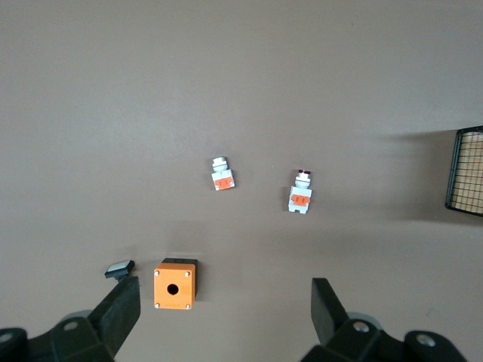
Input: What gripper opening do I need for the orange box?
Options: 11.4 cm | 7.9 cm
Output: 7.9 cm
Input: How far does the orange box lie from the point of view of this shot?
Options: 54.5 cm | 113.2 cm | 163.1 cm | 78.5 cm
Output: 54.5 cm
